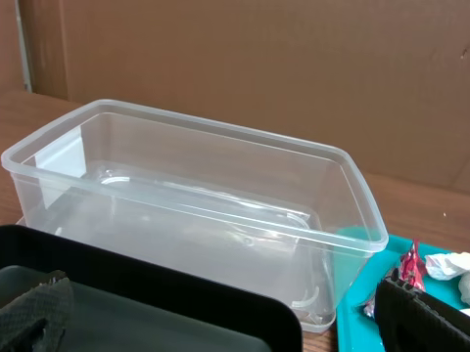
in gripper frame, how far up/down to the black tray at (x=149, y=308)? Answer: 14.5 cm down
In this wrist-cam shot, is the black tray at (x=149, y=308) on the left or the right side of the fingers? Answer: Left
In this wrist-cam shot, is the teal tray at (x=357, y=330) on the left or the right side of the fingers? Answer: Right
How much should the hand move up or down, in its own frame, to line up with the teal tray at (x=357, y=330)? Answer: 17.8 cm down
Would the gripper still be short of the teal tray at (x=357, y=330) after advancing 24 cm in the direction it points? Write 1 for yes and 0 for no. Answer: 0
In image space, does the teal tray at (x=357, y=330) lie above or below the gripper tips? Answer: Below
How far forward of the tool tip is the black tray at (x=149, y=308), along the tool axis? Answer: Around 12.0 cm
